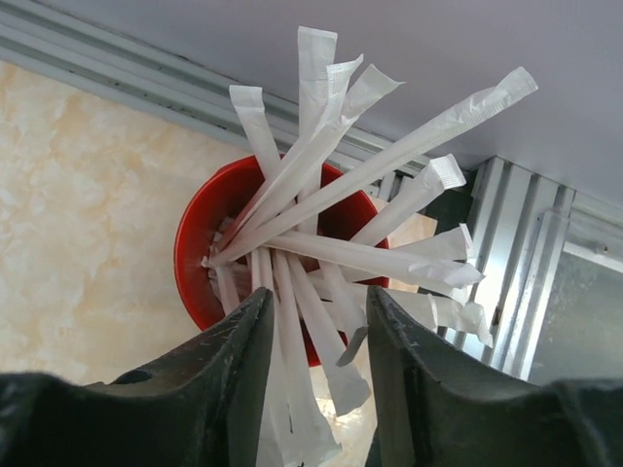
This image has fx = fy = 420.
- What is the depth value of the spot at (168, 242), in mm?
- The depth of the spot at (168, 242) is 344 mm.
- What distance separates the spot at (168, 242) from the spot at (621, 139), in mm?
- The straight-line distance between the spot at (168, 242) and the spot at (621, 139) is 350 mm.
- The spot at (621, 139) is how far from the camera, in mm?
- The camera is separated from the spot at (621, 139) by 290 mm.
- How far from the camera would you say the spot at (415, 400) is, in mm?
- Looking through the camera, the spot at (415, 400) is about 68 mm away.
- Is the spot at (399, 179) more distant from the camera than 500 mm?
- No
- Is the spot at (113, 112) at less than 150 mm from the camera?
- No
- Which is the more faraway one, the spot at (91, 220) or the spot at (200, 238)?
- Between the spot at (91, 220) and the spot at (200, 238), the object deeper in the scene is the spot at (91, 220).
